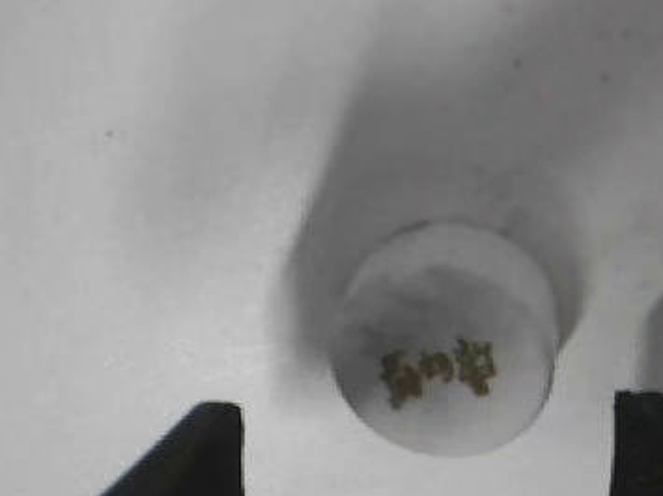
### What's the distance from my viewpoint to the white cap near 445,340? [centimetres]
10.5 centimetres

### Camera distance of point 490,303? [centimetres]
10.3 centimetres

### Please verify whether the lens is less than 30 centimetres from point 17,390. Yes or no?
yes

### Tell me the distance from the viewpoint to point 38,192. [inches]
5.0 inches

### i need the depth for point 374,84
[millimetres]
106 millimetres

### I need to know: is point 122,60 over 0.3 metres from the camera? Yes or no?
no

